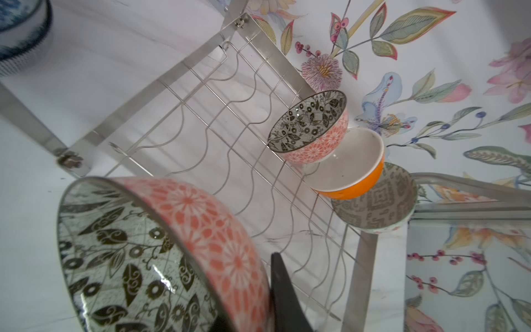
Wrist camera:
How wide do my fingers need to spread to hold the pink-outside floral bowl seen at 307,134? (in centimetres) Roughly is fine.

Around 12 centimetres.

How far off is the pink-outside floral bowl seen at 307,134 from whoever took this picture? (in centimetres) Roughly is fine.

Around 30 centimetres.

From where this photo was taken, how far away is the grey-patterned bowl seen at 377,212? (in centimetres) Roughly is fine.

Around 30 centimetres.

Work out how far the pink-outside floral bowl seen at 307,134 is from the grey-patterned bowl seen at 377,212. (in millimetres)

Around 166 millimetres.

